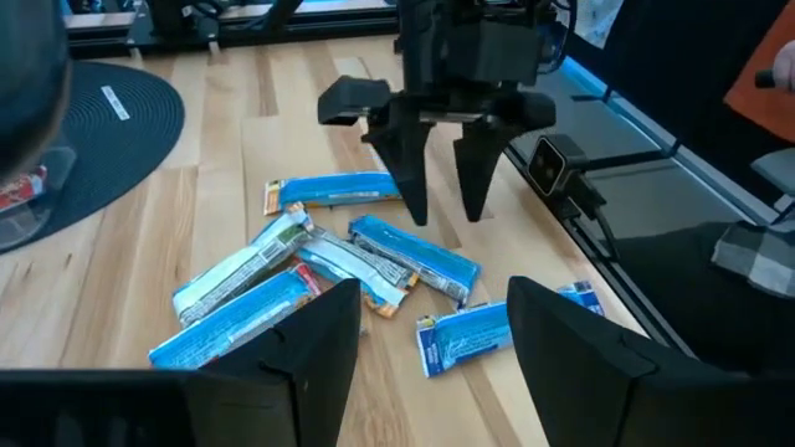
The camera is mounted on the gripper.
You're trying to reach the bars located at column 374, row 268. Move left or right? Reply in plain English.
Aligning the TCP with the bars located at column 374, row 268 requires a shift to the left.
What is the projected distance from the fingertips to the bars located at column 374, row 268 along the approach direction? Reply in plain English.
For the fingertips to be even with the bars located at column 374, row 268, the arm must advance 18cm.
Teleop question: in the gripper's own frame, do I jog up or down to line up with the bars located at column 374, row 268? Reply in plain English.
In gripper coordinates, the vertical direction toward the bars located at column 374, row 268 is down.
